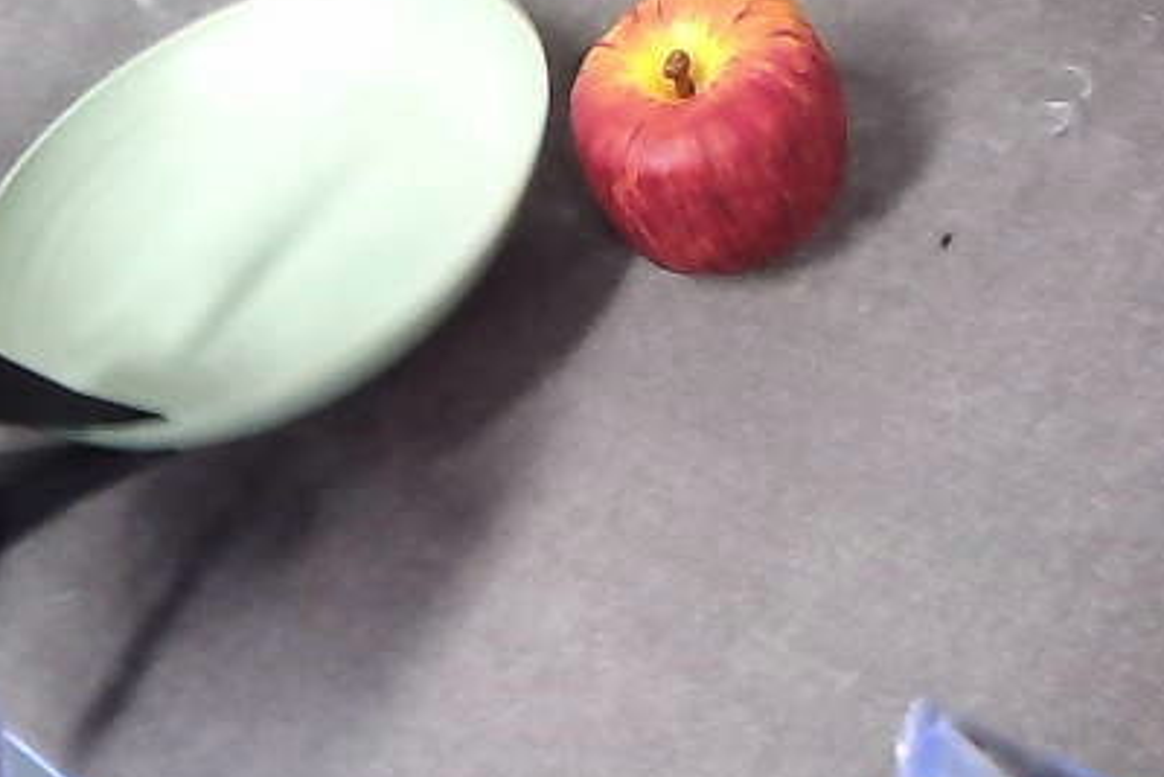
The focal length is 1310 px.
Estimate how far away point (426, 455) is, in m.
0.386
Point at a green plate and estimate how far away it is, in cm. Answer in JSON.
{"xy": [248, 219], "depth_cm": 42.4}
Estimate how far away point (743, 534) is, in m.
0.345
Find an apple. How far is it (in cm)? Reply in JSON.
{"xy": [708, 103], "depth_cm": 32.0}
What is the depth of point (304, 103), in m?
0.434
